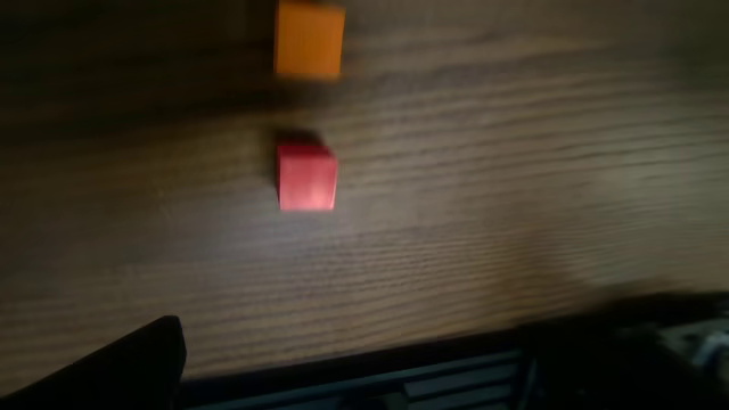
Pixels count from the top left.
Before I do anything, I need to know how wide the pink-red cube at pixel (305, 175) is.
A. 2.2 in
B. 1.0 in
B

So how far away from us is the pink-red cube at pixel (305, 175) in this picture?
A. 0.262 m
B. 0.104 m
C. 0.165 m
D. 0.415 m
C

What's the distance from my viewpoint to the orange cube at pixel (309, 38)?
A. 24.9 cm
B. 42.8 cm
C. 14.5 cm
C

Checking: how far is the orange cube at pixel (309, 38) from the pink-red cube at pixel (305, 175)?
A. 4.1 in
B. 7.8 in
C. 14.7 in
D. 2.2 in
D

